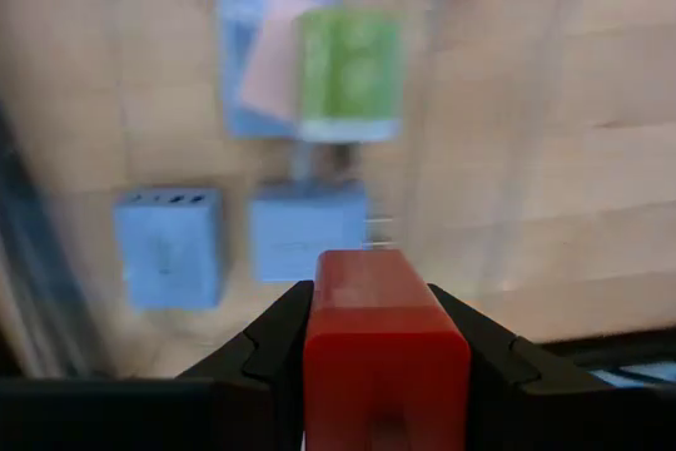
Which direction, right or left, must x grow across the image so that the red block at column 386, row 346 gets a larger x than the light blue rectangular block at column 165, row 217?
right

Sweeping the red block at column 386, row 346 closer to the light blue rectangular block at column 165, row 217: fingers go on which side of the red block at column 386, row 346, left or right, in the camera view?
right

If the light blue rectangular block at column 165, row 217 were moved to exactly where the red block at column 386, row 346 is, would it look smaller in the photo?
no

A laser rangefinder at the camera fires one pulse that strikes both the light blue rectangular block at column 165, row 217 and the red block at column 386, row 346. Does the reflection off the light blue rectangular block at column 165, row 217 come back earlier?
no

